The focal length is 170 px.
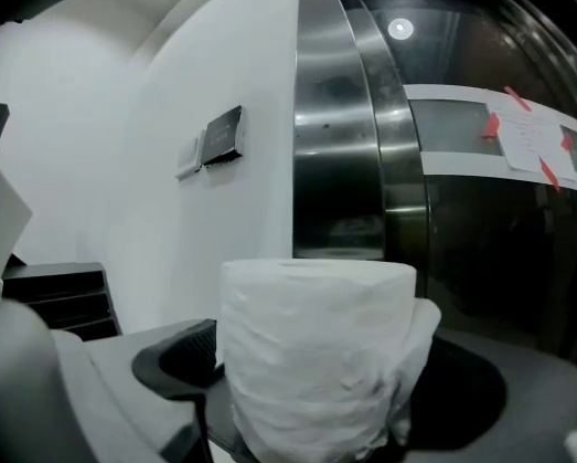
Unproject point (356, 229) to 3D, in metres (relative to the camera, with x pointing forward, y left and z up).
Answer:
(0.118, -0.051, 0.002)

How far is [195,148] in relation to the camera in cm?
28.6

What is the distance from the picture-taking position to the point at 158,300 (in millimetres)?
365

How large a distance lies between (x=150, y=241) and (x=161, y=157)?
225 mm

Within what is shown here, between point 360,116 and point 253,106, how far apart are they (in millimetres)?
202

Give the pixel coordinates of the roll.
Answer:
(316, 364)

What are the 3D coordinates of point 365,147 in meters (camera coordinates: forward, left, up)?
(0.117, -0.060, 0.068)

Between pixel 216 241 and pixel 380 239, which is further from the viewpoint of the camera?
pixel 216 241

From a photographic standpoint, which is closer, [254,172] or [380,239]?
[380,239]

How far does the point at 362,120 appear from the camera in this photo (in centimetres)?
11.8

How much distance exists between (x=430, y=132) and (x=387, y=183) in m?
0.17

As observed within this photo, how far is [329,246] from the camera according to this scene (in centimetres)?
12.8

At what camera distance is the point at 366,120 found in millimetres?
116

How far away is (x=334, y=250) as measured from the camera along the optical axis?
12.6cm

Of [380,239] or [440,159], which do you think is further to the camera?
[440,159]

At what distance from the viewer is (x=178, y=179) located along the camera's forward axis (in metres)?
0.33

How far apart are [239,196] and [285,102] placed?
15.2cm

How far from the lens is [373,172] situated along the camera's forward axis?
0.11 meters
